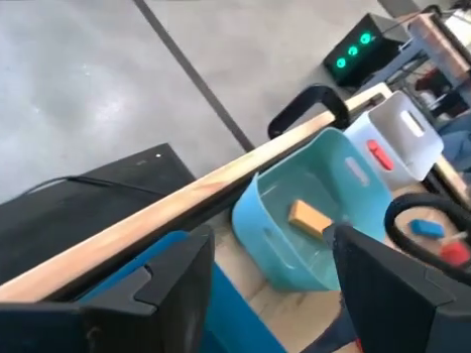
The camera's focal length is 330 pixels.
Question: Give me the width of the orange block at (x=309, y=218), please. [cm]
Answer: approx. 3.3 centimeters

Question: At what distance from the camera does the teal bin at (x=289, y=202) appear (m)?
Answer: approx. 0.434 meters

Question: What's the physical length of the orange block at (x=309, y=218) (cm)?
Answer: approx. 5.2 centimeters

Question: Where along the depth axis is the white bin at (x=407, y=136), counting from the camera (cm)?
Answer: approx. 64.3 centimeters

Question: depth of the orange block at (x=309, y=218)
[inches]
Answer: approx. 16.5 inches

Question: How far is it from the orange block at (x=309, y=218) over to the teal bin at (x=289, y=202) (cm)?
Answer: approx. 3.4 centimeters

